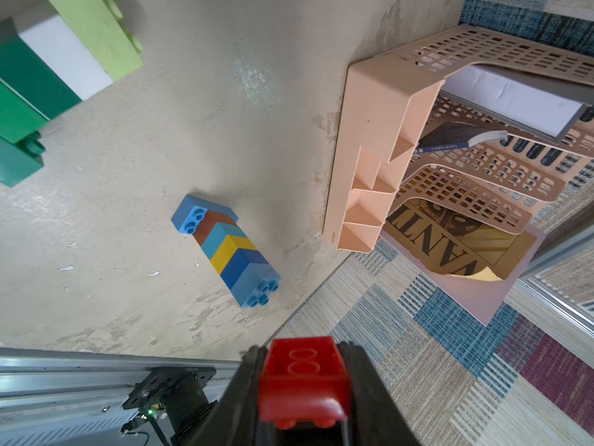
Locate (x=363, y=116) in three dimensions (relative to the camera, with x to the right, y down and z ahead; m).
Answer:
(0.084, -0.125, 0.307)

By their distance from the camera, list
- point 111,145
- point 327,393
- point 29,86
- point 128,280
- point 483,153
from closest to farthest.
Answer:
point 327,393, point 29,86, point 111,145, point 128,280, point 483,153

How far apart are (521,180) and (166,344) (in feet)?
2.081

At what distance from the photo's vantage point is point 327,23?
24.3 centimetres

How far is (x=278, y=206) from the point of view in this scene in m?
0.369

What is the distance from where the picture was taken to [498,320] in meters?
0.673

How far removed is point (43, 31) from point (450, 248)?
536 mm

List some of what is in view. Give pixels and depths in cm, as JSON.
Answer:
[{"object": "brick", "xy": [303, 382], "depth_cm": 7.9}]

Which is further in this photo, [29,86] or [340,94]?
[340,94]

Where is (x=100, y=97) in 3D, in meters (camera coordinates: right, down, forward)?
(-0.127, -0.076, 0.166)

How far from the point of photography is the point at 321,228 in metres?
0.517

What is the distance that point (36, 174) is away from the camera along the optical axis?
0.554ft

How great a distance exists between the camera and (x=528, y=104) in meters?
0.299

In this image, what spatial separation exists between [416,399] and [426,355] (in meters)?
0.104

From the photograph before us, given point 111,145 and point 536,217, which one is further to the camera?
point 536,217

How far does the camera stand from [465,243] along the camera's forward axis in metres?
0.452

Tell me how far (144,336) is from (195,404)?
190 mm

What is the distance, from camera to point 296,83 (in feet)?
0.853
